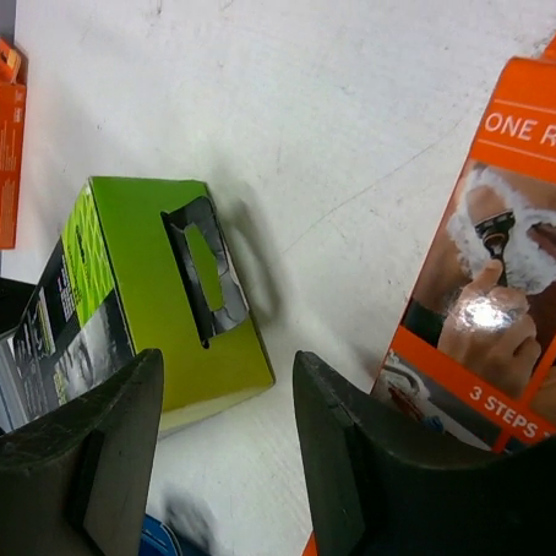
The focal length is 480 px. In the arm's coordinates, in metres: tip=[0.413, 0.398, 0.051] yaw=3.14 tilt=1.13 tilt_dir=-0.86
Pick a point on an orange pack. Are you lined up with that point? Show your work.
Orange pack: at (1, 91)
Spot straight below the gripper: (311, 338)
Gap right in the picture ≈ -0.358 m
Gap up in the picture ≈ 0.164 m
Picture right, in the arm's axes = (cos(yaw), sin(yaw)) = (cos(3.14), sin(3.14)) = (-1.000, 0.002)
Picture up, in the arm's axes = (-sin(yaw), cos(yaw)) = (-0.002, -1.000)
Move = gap right · picture right + gap up · picture up = -0.358 · (-1.000, 0.002) + 0.164 · (-0.002, -1.000) = (0.358, -0.165) m
Target = tip + move = (0.413, 0.398) + (0.358, -0.165) = (0.771, 0.233) m
Length of the move = √(0.358² + (-0.165)²) = 0.394 m
Lined up (within 0.02 m)? 0.394 ≥ 0.02, so no
